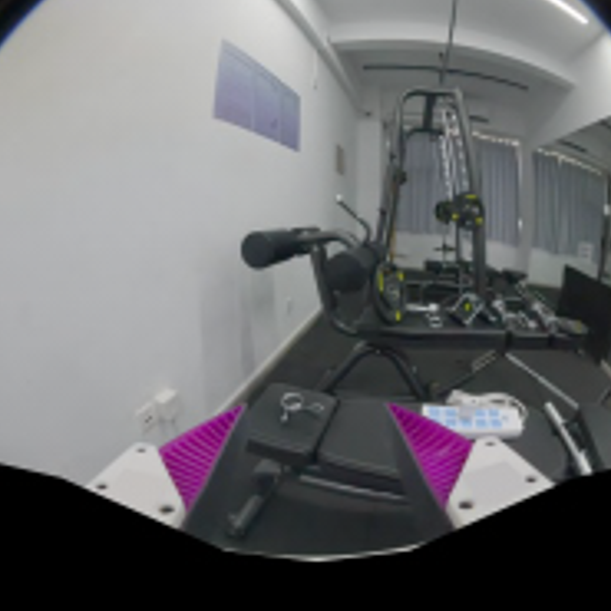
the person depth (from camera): Person not found
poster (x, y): (255, 90)
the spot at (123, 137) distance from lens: 62 cm
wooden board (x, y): Wooden board not found
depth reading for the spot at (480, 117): 308 cm
